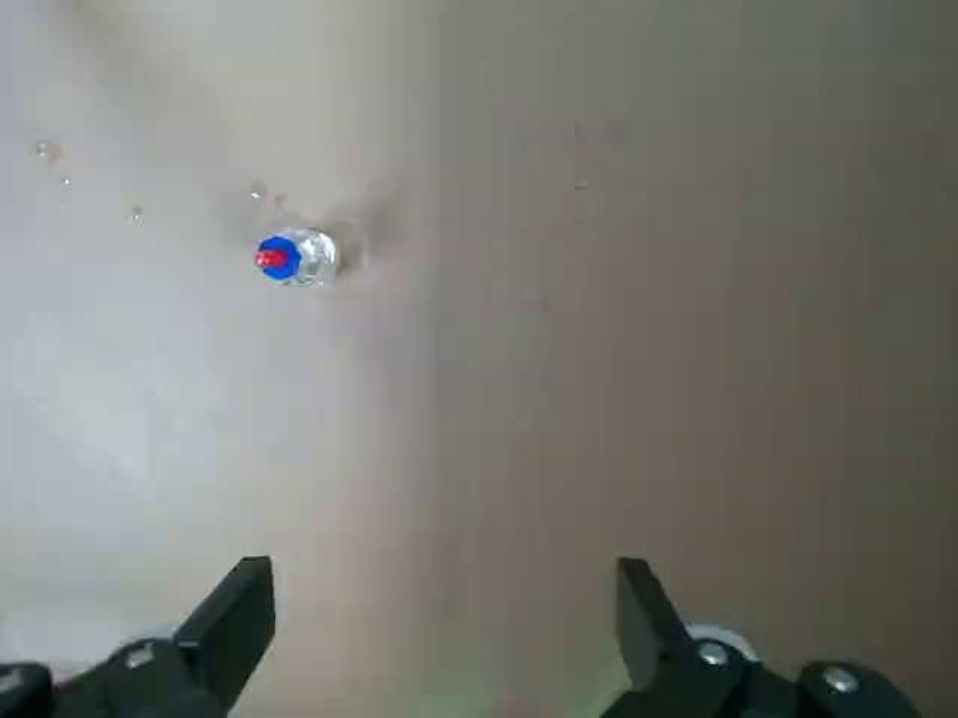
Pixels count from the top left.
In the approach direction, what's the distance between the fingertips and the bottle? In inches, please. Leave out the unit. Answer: 13.5
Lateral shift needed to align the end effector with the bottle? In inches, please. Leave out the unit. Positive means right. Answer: -5.8
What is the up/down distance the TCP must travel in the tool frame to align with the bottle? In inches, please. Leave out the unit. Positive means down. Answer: -4.1
